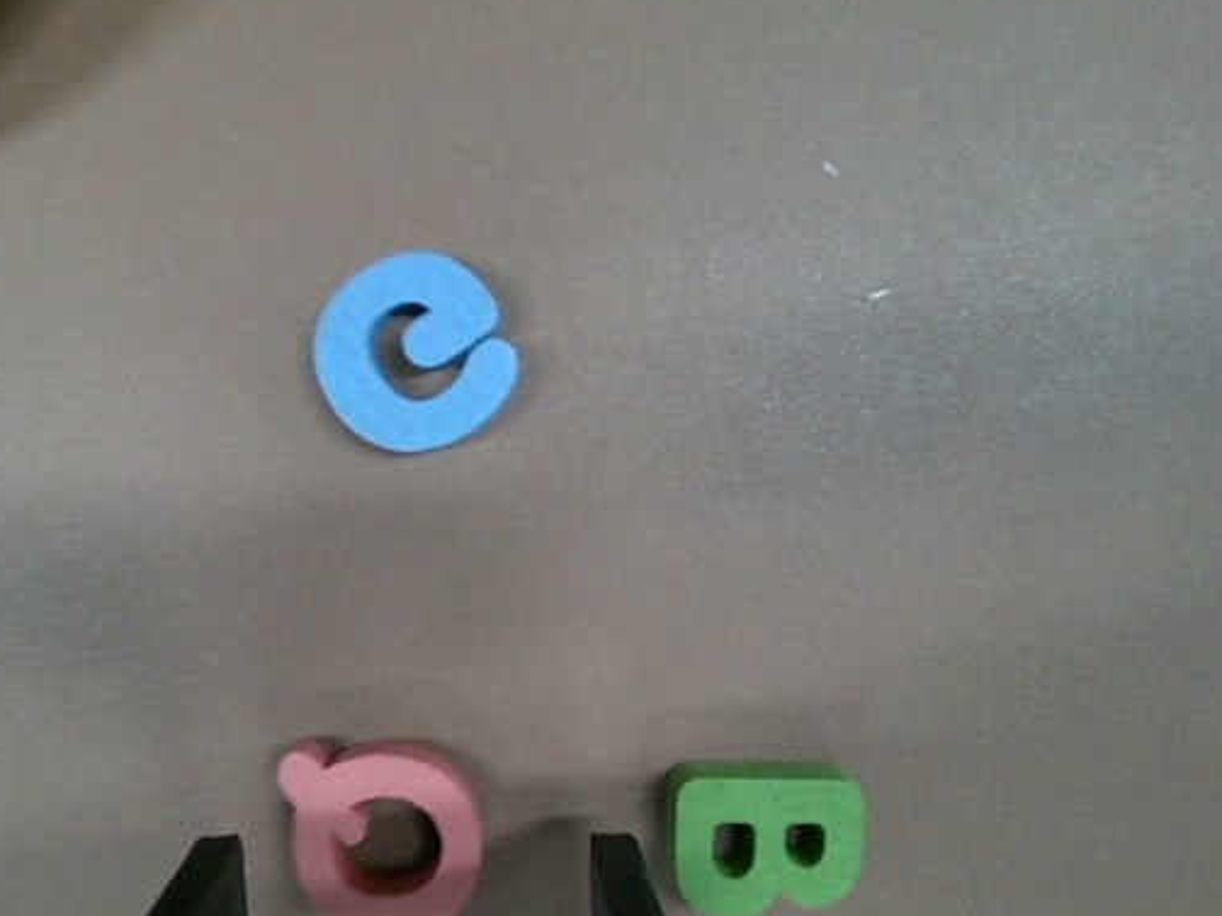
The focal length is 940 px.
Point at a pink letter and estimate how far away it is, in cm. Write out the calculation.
Location: (329, 790)
Endpoints: (292, 840), (482, 840)
Apparent size = 482 − 292 = 190 px
Physical size ≈ 3.2 cm
Depth = focal length × physical size ÷ apparent size = 940 × 3.2 ÷ 190 = 15.8 cm
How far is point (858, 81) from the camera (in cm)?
15.4
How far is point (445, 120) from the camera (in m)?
0.157
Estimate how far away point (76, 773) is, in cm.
16.8
